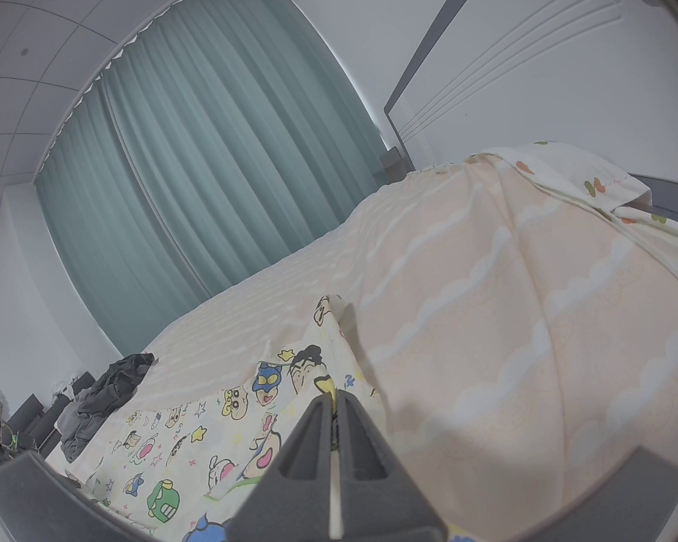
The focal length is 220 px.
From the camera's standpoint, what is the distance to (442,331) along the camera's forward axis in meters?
0.144

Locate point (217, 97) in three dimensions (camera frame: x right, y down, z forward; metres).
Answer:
(-0.824, -1.215, 1.157)

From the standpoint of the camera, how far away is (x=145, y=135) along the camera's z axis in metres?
1.147

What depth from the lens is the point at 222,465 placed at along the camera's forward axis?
0.487 feet

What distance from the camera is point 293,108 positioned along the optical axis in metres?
1.259

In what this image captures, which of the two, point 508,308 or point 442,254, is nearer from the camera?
point 508,308

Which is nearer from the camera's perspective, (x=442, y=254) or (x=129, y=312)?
(x=442, y=254)

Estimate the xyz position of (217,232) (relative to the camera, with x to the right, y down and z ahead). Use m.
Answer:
(-0.883, -0.289, 1.463)

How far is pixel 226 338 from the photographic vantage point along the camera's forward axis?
0.476 m

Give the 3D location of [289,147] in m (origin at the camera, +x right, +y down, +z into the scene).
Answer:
(-0.321, -0.826, 1.341)

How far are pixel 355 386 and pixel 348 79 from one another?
5.583 ft

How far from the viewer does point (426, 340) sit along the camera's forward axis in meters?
0.150

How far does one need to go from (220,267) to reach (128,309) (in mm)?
1175

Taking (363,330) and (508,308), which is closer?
(508,308)

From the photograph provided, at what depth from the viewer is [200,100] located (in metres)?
1.145

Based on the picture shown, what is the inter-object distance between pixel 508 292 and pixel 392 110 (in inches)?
46.06

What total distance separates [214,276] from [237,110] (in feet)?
4.037

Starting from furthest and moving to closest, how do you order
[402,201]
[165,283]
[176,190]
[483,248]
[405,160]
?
[165,283] > [176,190] > [405,160] > [402,201] > [483,248]

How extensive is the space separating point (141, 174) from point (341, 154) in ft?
5.076

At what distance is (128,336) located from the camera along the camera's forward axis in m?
1.628

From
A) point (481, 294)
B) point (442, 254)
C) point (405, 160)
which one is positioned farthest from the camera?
point (405, 160)

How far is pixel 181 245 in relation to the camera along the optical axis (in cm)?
145.6

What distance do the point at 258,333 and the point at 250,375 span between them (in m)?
0.147
